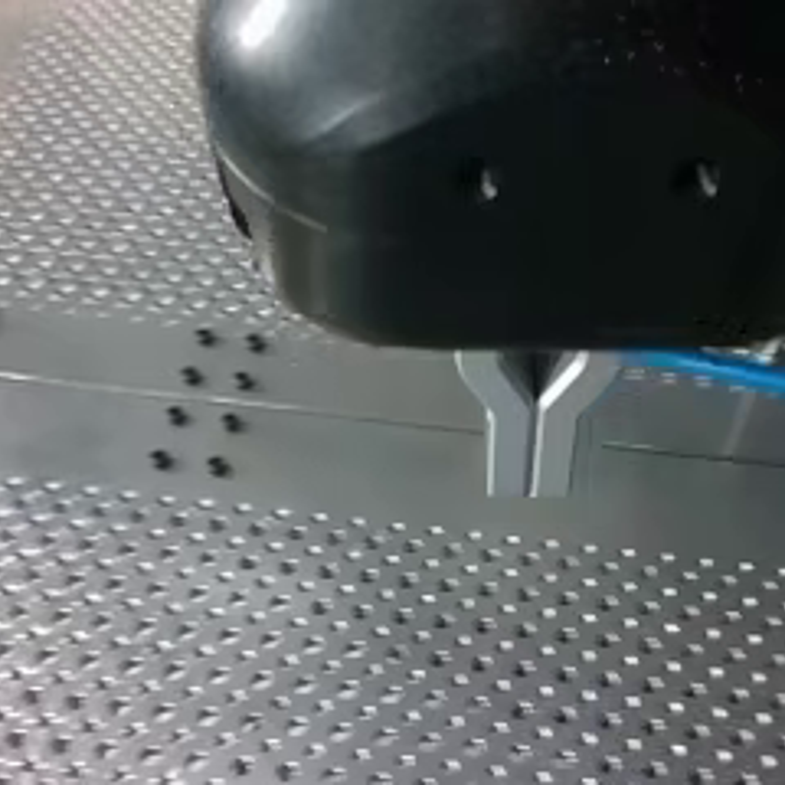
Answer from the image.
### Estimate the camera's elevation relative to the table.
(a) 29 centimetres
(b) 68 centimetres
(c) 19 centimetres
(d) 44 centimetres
(d) 44 centimetres

